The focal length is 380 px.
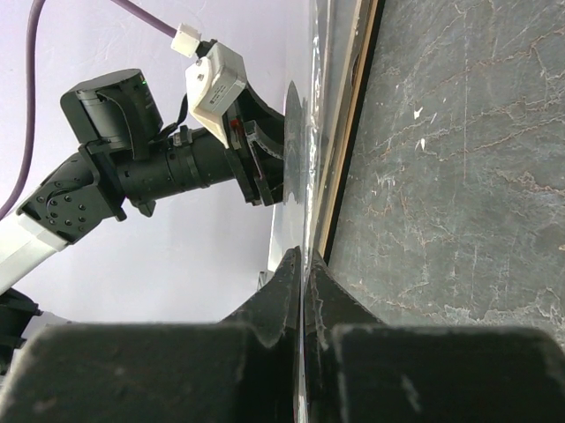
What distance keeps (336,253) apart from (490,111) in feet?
0.732

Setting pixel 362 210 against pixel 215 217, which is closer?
pixel 362 210

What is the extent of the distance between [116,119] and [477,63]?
0.279m

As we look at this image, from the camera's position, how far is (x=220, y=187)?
83.5 cm

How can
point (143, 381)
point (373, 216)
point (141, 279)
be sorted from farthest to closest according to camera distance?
point (141, 279), point (373, 216), point (143, 381)

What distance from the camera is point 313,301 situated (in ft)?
0.297

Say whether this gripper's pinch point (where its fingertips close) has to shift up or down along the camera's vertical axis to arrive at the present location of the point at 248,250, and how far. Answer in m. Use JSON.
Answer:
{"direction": "down", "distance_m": 0.073}

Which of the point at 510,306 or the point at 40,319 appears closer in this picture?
the point at 510,306

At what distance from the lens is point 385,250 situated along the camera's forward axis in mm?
277

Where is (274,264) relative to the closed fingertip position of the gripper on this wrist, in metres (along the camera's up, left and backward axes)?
(-0.082, 0.021, -0.561)

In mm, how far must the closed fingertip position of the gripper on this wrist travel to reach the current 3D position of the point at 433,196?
113

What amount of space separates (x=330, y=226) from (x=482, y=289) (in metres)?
0.224

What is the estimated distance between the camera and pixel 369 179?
0.320 metres

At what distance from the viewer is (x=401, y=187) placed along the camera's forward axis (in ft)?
0.866

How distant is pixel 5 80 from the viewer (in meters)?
0.728

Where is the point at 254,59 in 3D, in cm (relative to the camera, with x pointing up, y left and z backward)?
(30.9, 5.5, -78.0)

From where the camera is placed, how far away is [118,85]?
319 millimetres

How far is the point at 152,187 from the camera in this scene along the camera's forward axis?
0.370 metres

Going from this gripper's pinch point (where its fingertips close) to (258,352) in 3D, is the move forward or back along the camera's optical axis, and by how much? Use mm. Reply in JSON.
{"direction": "back", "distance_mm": 111}

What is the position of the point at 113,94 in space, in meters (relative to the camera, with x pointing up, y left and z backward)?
(0.094, 0.136, -0.316)

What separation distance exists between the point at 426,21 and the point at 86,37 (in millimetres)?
690

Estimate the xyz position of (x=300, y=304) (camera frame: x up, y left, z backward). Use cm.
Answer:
(-2.2, -0.4, -9.1)

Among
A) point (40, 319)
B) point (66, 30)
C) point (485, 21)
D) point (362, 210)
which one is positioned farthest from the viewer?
point (66, 30)

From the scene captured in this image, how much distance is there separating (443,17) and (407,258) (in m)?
0.156

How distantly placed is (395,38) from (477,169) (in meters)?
0.164

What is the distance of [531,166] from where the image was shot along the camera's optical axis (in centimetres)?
15.2

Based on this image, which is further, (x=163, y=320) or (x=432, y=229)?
(x=163, y=320)
